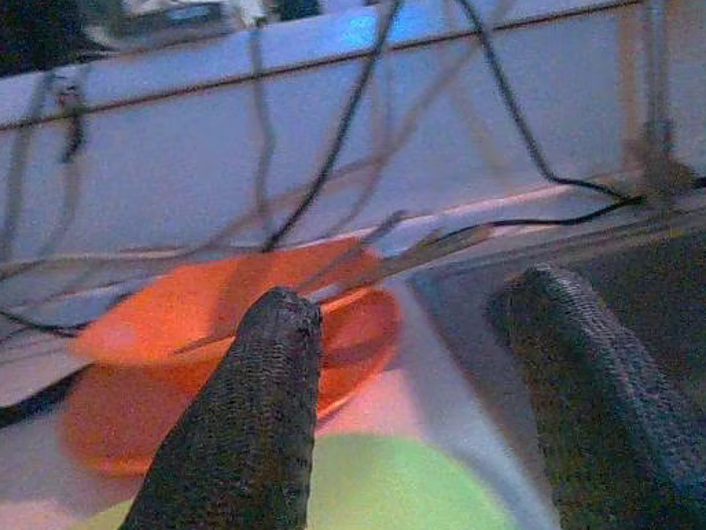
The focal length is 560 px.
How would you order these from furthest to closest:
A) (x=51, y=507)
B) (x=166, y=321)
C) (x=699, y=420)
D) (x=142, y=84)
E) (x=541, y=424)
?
1. (x=142, y=84)
2. (x=166, y=321)
3. (x=51, y=507)
4. (x=541, y=424)
5. (x=699, y=420)

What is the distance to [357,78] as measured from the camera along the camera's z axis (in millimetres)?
509

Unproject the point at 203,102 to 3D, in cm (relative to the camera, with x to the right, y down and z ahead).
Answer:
(-13.3, -14.5, 50.6)

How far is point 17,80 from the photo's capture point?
47.8cm

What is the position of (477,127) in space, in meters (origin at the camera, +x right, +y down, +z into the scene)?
(0.121, -0.134, 0.541)

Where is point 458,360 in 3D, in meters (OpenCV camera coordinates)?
(0.066, 0.061, 0.349)

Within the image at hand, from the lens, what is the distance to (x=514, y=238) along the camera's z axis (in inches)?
21.48

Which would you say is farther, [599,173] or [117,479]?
[599,173]

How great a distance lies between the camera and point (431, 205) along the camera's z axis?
0.561 meters

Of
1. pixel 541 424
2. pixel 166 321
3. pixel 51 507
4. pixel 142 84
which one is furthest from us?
pixel 142 84

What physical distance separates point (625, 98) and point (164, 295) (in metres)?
0.475

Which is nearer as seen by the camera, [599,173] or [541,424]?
[541,424]

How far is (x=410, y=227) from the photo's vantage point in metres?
0.556

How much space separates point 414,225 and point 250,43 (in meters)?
0.225

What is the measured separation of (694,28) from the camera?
0.541m

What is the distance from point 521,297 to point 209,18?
1.415 ft

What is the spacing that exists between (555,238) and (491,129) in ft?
0.405

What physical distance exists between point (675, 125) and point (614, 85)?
8.9 centimetres

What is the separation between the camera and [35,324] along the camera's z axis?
524mm

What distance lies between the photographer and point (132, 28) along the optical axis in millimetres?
447

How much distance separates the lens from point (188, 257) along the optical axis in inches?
20.82

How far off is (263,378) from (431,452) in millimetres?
187

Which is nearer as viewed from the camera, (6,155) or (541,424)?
(541,424)
